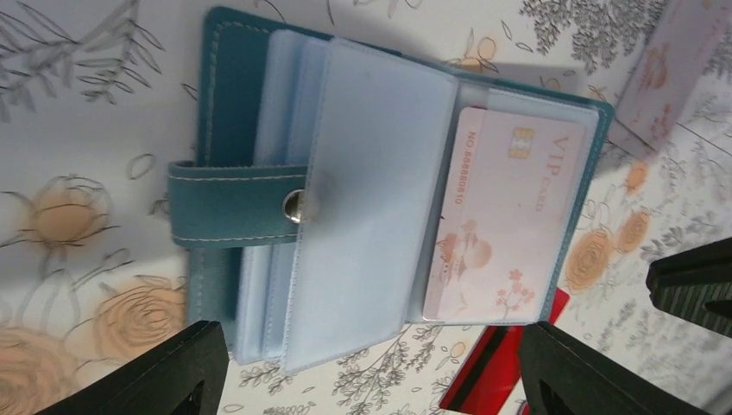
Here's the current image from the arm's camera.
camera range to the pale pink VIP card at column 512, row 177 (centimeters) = 15
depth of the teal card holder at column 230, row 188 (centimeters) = 9
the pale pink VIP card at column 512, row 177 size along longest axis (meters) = 0.09
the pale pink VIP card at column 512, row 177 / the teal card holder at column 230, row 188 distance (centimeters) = 11
